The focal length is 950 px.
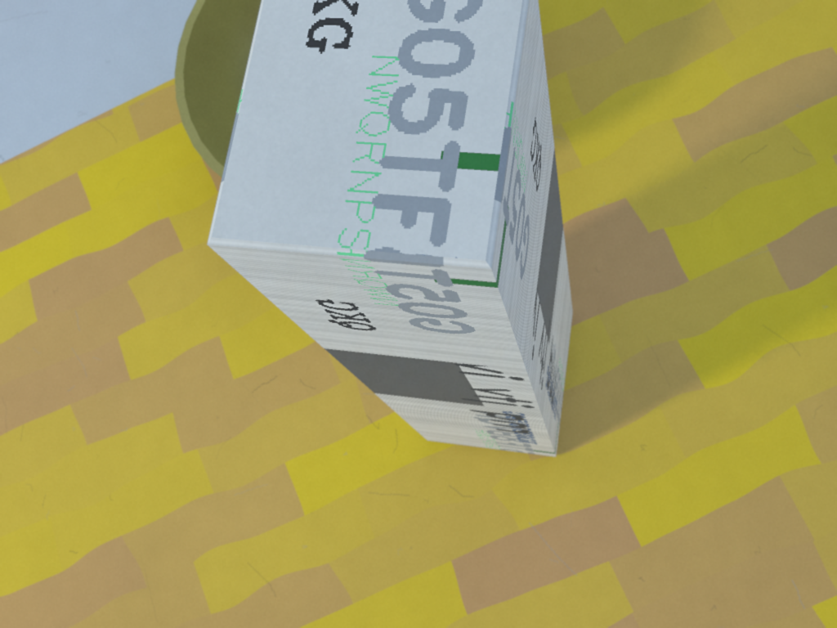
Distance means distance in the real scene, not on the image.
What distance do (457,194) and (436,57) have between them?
0.021 m

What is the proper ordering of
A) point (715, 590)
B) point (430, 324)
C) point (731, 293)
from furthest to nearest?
point (731, 293), point (715, 590), point (430, 324)

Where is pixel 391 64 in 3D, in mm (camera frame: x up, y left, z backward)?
(35, 4, -132)

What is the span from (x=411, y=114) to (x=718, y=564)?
19.1cm

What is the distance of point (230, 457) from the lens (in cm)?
30.4

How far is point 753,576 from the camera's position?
266 mm

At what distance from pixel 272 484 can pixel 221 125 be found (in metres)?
0.119

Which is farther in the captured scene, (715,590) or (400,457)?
(400,457)

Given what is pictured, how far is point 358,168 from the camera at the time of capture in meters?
0.129

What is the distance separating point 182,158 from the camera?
34.0 centimetres

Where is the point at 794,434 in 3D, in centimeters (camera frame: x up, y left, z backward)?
(-3.5, -10.9, -27.5)

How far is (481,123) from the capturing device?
0.127m

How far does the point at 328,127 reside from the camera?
131 millimetres

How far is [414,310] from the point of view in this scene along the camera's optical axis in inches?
5.80

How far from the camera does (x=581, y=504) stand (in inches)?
11.03

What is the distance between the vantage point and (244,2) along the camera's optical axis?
323 millimetres

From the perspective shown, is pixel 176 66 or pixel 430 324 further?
pixel 176 66

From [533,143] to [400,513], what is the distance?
0.538ft

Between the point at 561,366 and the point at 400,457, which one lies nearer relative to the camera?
the point at 561,366

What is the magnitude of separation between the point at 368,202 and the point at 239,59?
0.720ft

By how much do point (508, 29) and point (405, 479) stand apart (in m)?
0.186

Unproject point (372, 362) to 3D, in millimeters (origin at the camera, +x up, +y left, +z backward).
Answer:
(-10, 9, -191)

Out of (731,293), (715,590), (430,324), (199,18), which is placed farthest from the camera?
(199,18)
